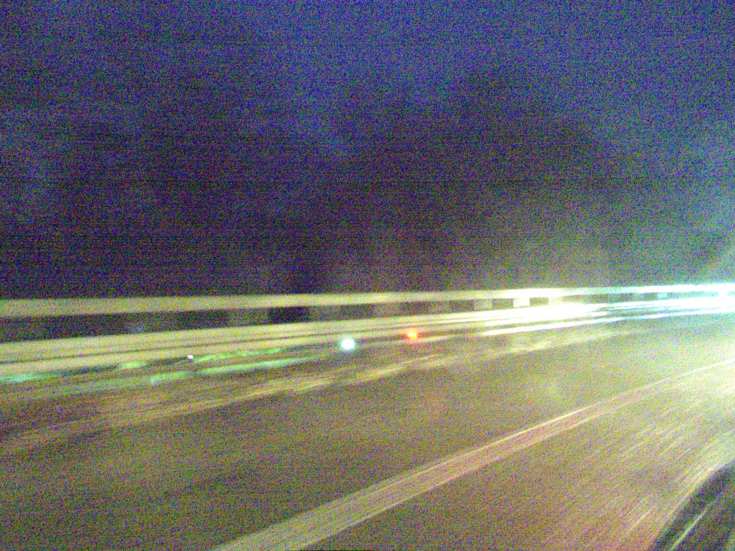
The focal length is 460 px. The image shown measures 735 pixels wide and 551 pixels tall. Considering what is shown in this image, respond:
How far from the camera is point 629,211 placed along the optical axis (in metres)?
42.9

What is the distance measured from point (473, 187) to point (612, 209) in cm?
3479

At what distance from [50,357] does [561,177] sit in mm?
35580

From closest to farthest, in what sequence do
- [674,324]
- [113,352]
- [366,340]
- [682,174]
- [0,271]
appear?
[366,340] < [674,324] < [113,352] < [682,174] < [0,271]

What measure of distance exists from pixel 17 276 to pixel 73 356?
65.2 ft

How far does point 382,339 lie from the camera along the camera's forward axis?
7668 millimetres

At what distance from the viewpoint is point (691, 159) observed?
129 ft

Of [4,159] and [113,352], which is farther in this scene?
[113,352]

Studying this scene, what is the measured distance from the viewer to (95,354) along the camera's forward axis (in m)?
32.9

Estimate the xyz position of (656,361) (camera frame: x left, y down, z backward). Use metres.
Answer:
(-4.74, 1.36, -7.86)

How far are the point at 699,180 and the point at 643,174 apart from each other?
4.68m

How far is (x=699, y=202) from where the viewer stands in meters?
42.6

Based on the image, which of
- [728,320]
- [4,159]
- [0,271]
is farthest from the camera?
[0,271]

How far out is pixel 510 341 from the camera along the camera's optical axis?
29.9 ft

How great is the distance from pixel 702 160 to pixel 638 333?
1517 inches

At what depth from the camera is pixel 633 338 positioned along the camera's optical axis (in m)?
10.5

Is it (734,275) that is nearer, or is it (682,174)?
(734,275)

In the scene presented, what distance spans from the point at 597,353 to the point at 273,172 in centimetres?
1199

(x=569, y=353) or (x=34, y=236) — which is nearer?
(x=569, y=353)

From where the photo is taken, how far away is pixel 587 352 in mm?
8558

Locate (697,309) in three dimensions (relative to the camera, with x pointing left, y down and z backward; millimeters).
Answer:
(-10421, 1047, -15211)

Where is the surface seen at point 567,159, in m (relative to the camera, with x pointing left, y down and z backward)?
(-6.50, -3.66, -15.30)

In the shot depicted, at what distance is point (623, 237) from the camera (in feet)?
141
